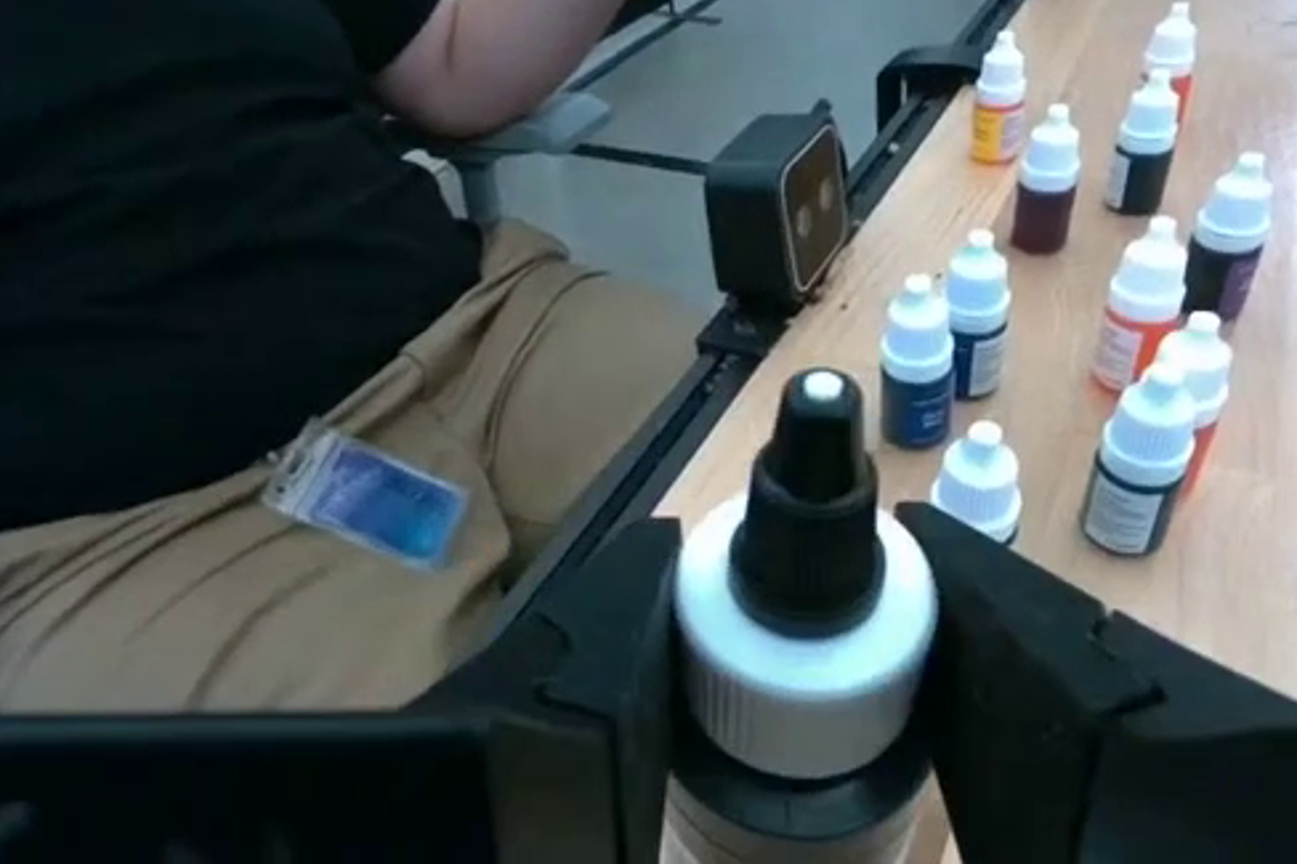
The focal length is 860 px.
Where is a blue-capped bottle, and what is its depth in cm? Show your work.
Pixel: (918, 346)
Endpoints: (883, 361), (952, 361)
Apparent span = 952 − 883 = 69 px
Real span ≈ 1.7 cm
Distance = focal length × real span ÷ apparent span = 860 × 1.7 ÷ 69 = 21.2 cm
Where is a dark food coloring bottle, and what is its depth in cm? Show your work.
Pixel: (1141, 163)
Endpoints: (1129, 212), (1164, 73)
Apparent span = √((1164 − 1129)² + (212 − 73)²) = 143 px
Real span ≈ 4.7 cm
Distance = focal length × real span ÷ apparent span = 860 × 4.7 ÷ 143 = 28.3 cm
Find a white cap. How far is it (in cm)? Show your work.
Pixel: (976, 490)
Endpoints: (943, 455), (1019, 493)
Apparent span = √((1019 − 943)² + (493 − 455)²) = 85 px
Real span ≈ 1.7 cm
Distance = focal length × real span ÷ apparent span = 860 × 1.7 ÷ 85 = 17.2 cm
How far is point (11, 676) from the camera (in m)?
0.446
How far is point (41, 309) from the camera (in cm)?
46.0
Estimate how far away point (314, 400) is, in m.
0.559
